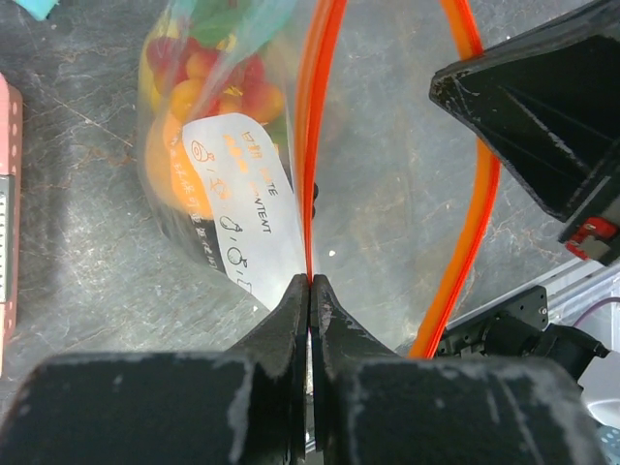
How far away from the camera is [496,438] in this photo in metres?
0.029

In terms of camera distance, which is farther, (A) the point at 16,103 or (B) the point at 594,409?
(B) the point at 594,409

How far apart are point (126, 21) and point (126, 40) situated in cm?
1.4

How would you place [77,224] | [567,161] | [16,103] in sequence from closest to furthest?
[567,161]
[16,103]
[77,224]

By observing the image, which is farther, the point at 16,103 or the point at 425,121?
the point at 425,121

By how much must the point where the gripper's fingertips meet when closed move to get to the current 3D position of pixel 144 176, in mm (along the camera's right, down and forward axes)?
(-136, -64, 156)

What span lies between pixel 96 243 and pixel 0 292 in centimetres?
9.2

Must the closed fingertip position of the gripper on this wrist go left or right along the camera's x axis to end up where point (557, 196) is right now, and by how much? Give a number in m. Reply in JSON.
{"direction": "right", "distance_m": 0.089}

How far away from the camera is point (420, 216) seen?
1.439 ft

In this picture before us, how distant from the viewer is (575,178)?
0.129m

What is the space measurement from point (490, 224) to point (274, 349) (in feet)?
1.528

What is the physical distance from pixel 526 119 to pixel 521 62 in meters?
0.021

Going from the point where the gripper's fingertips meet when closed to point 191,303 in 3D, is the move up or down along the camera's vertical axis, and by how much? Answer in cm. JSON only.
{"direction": "down", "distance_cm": 4.9}

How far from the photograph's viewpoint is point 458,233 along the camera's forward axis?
0.465 meters

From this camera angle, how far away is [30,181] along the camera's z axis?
29.1 cm

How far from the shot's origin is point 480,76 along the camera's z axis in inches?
5.50

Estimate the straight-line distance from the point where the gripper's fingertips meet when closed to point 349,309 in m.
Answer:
0.288

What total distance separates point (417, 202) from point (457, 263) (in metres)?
0.263

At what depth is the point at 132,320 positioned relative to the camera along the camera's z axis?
1.114ft

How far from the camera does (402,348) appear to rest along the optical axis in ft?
1.526

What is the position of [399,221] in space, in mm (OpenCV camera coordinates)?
(95, -12, 429)

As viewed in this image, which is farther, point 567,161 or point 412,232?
point 412,232

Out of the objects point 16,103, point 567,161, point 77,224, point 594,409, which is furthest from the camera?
point 594,409

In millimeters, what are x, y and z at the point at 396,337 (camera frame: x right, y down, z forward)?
(98, 129, 460)

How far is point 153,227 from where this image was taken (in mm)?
331

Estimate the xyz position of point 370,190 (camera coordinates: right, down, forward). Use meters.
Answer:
(0.058, -0.044, 0.407)

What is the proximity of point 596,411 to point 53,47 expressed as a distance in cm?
55.5
